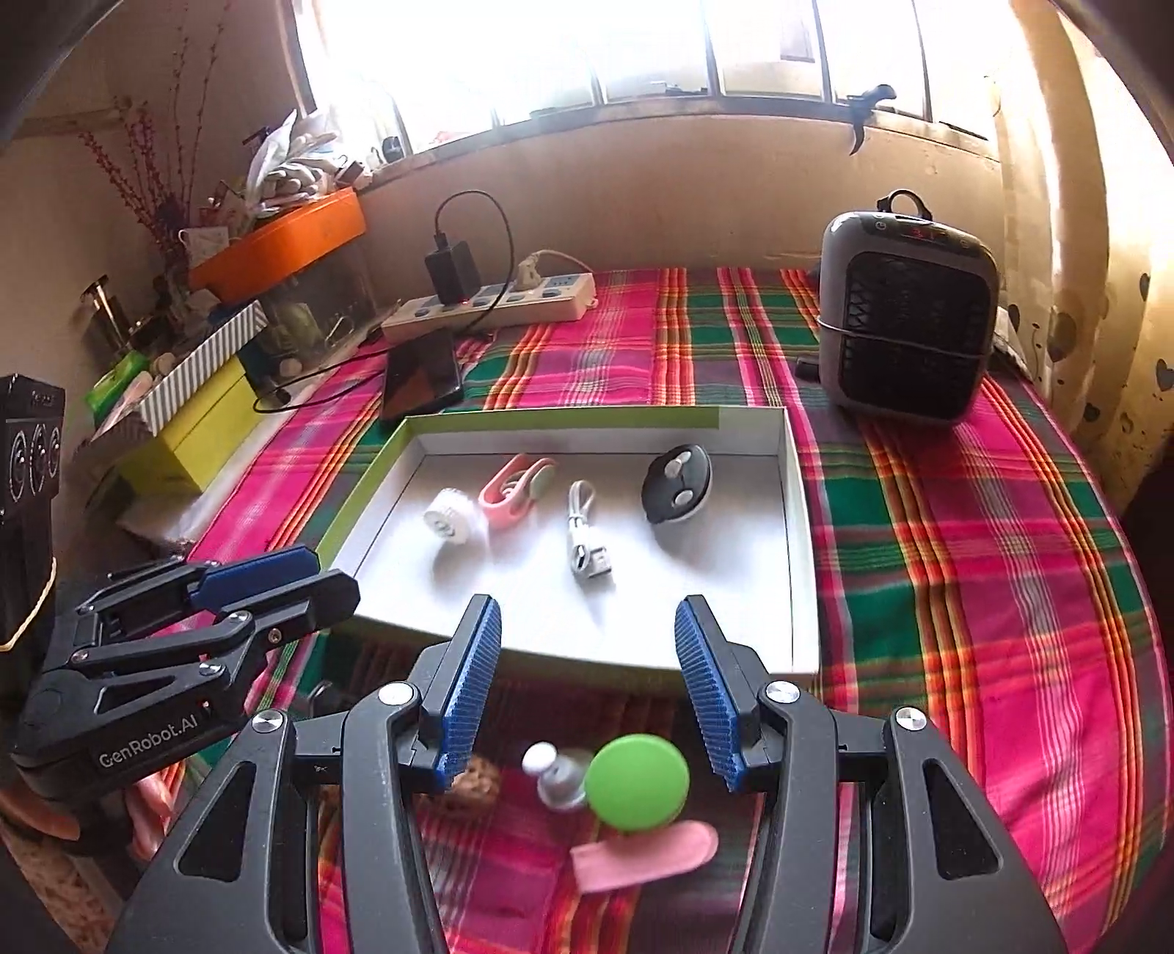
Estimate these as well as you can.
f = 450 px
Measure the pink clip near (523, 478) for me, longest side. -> 5 cm
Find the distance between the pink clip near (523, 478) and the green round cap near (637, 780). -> 17 cm
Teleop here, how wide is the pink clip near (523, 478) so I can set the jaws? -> 3 cm
